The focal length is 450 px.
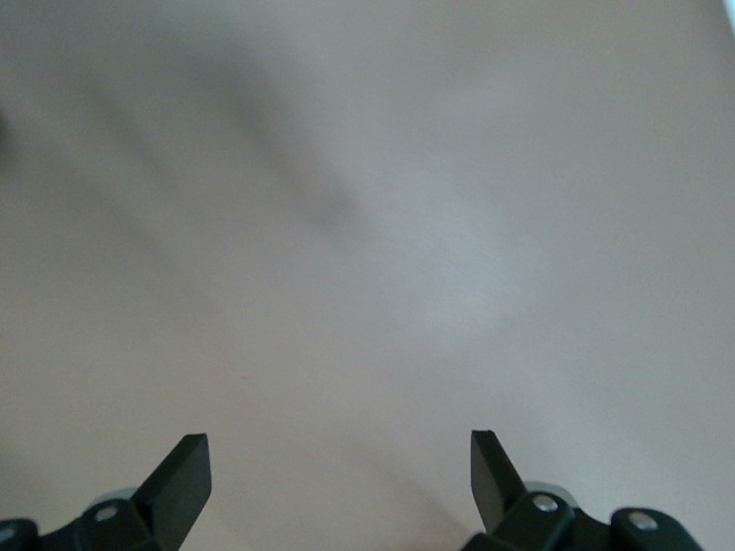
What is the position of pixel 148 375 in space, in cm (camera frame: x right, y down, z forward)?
(-20.5, 9.1, 40.8)

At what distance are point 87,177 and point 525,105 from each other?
0.355m

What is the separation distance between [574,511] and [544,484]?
17.02 inches

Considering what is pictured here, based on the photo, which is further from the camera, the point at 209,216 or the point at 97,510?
the point at 209,216

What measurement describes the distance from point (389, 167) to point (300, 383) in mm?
216

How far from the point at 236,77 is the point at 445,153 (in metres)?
0.173

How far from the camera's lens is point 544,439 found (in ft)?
1.507

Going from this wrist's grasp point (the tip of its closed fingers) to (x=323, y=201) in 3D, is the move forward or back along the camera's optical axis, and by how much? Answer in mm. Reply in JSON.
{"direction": "forward", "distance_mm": 206}

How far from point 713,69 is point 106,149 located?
0.489 metres

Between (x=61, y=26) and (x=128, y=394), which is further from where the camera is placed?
(x=128, y=394)

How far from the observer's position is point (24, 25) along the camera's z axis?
0.317 metres

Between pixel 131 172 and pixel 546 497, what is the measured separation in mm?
365

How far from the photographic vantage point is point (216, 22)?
1.061 ft

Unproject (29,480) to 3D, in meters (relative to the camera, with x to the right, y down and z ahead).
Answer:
(-0.336, 0.200, 0.434)

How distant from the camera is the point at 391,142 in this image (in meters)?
0.358

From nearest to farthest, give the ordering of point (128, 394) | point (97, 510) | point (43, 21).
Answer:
1. point (97, 510)
2. point (43, 21)
3. point (128, 394)

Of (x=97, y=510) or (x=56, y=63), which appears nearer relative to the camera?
(x=97, y=510)

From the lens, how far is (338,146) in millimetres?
356

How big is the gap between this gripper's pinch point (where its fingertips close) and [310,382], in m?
0.265

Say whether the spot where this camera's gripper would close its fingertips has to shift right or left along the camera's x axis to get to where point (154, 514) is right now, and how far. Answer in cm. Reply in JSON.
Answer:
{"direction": "left", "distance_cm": 4.4}

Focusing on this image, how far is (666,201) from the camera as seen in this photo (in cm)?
38.8

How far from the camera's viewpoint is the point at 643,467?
1.573ft

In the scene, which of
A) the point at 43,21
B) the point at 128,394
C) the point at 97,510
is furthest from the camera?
the point at 128,394

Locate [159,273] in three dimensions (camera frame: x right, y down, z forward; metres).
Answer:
(-0.181, -0.003, 0.379)

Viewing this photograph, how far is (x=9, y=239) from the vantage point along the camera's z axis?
0.362 m

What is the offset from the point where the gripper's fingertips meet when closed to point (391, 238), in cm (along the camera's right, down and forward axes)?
(2.9, -9.3, 21.9)

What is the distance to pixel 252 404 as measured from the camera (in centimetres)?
42.4
